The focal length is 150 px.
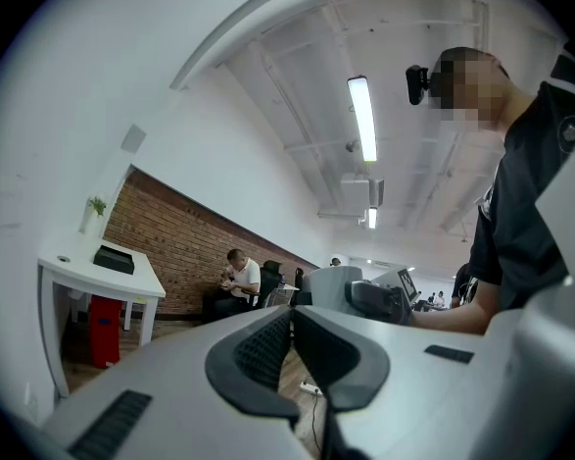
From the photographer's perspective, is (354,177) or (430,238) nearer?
(354,177)

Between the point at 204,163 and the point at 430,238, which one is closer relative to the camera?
the point at 204,163

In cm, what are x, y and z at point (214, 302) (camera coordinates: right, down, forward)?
(-75.3, 73.0, 133.0)

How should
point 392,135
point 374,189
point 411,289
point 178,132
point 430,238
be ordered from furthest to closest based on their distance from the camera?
1. point 430,238
2. point 374,189
3. point 392,135
4. point 178,132
5. point 411,289

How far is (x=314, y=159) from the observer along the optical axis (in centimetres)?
253.0

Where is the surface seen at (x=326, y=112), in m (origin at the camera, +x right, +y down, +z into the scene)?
(0.548, -1.711, 1.797)

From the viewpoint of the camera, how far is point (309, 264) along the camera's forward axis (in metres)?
4.147

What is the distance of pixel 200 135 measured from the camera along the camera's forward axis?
51.23 inches

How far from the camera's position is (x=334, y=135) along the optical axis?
2.131m

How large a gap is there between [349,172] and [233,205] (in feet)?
7.544

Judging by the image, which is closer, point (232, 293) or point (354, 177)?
point (232, 293)

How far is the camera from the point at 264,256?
101.83 inches

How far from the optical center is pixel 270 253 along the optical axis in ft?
8.915

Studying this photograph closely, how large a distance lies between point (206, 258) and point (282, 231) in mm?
1424

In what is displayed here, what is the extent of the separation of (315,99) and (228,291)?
2.666 metres

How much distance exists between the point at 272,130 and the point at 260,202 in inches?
47.30

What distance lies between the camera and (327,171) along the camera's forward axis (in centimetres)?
291.3

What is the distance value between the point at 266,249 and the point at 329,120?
2343mm

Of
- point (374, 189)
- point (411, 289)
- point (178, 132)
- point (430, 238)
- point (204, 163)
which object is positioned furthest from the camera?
point (430, 238)

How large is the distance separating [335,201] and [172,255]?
11.497 ft

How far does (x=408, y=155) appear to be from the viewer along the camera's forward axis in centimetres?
193.4

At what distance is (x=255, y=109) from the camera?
1.791 meters

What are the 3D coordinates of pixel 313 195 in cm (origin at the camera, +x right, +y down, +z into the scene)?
(65.7, -86.4, 362.8)
